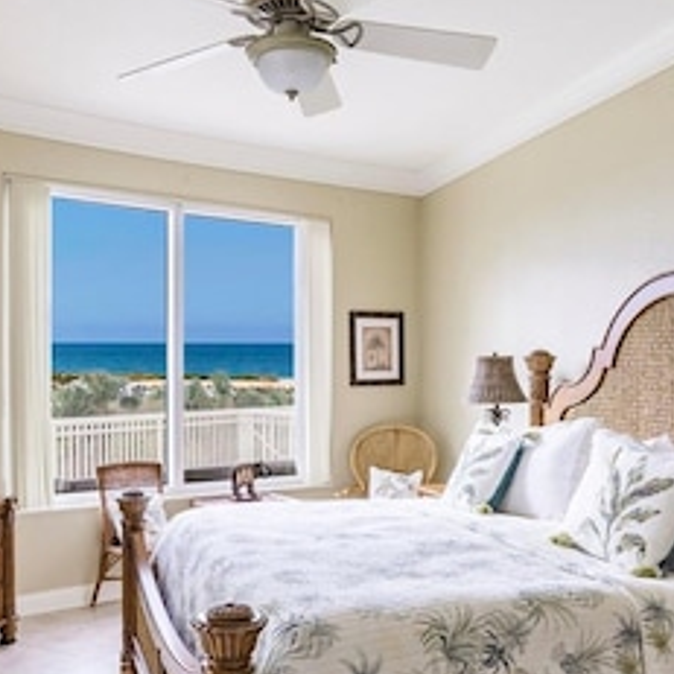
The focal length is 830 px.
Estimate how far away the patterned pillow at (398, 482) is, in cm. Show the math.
Edges: (366, 482), (423, 484)
Physical span ≈ 30.8 cm
Apparent span = √((423 − 366)² + (484 − 482)²) = 57 px
Distance = focal length × physical span ÷ apparent span = 830 × 30.8 ÷ 57 = 448.5 cm
